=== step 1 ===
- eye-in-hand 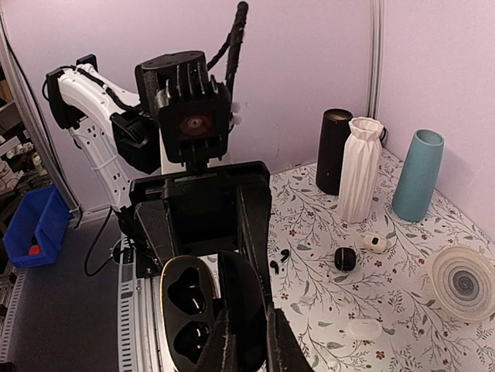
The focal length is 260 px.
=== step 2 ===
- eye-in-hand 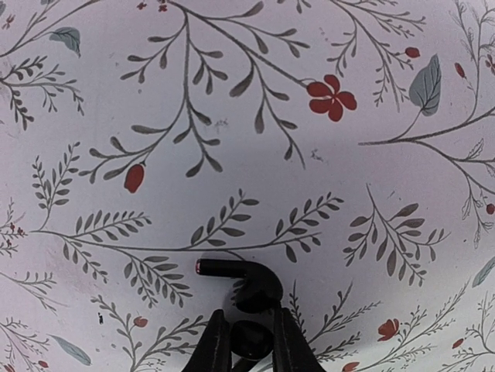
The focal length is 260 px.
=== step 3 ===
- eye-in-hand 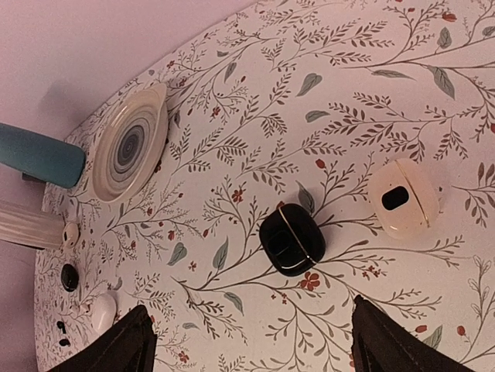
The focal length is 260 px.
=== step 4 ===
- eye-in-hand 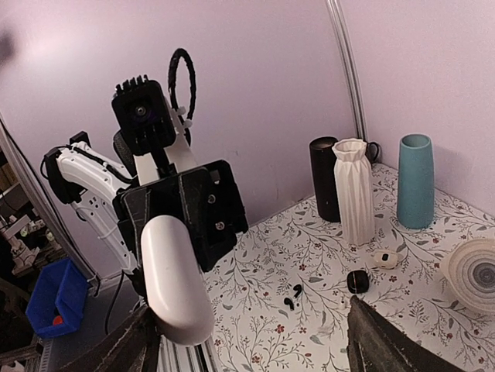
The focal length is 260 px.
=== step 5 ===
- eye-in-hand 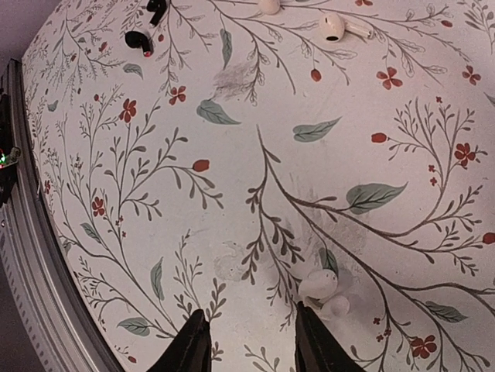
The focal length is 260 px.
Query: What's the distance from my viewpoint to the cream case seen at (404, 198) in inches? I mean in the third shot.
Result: 6.0
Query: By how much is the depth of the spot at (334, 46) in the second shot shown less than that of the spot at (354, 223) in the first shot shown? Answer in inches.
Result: 19.7
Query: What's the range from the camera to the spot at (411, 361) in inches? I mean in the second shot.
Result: 3.8
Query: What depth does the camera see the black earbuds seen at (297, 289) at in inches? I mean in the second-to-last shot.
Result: 20.7
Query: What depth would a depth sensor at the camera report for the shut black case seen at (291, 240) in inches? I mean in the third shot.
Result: 7.4
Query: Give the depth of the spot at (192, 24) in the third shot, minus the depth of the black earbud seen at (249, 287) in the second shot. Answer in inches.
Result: 11.2
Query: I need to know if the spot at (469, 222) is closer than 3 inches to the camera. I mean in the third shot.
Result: No.
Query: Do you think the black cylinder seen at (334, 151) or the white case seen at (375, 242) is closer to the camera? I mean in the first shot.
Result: white case
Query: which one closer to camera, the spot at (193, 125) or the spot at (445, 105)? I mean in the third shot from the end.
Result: spot at (445, 105)
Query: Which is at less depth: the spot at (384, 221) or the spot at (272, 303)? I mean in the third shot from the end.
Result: spot at (384, 221)
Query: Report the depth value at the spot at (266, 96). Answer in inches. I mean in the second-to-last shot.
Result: 28.4
